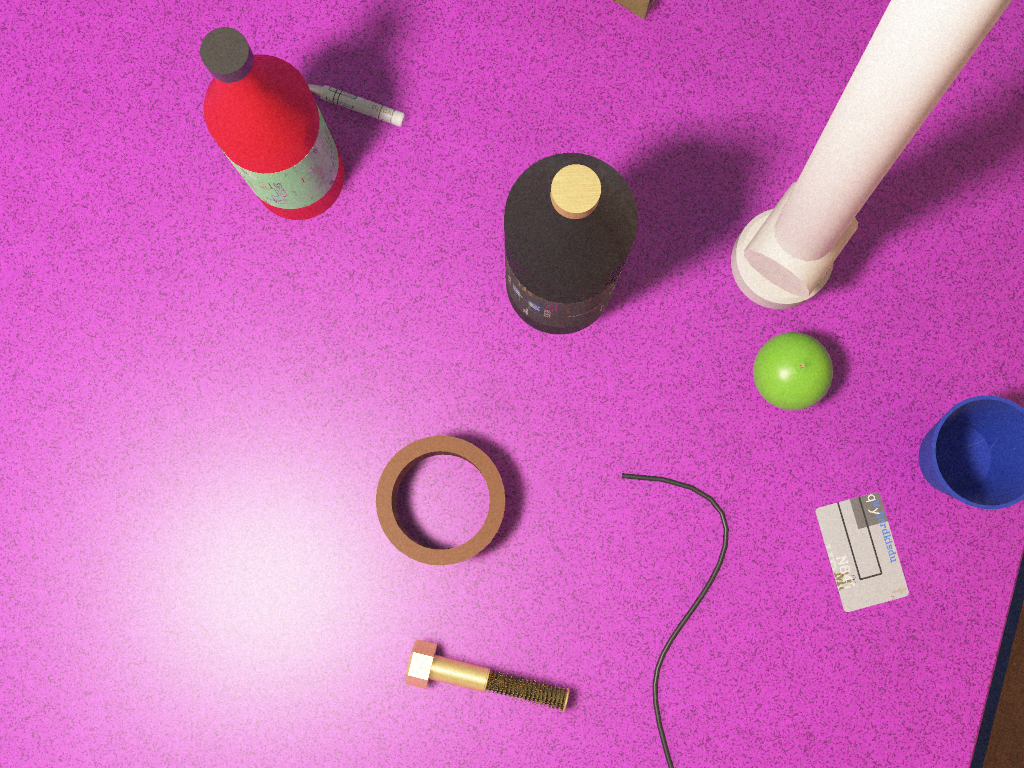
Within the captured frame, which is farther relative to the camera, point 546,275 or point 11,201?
point 11,201

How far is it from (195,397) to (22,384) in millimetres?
142

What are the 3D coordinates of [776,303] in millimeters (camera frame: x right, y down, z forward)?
(211, -64, 1125)

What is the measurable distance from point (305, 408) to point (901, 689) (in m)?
0.53

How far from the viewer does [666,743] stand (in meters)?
1.11

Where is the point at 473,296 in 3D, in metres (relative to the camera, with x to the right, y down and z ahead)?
(-0.032, -0.072, 1.154)

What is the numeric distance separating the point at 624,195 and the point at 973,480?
1.387ft

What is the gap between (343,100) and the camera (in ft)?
3.81

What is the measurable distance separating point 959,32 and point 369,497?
658 millimetres

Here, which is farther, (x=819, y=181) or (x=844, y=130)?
(x=819, y=181)

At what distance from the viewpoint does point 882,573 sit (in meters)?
1.13

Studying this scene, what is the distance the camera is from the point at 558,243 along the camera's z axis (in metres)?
0.89

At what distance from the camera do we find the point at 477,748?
3.660ft

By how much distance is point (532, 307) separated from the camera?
105.6 cm

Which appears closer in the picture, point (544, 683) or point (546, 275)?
point (546, 275)

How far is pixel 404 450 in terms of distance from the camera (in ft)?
3.58

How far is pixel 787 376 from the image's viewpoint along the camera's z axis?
1.09m

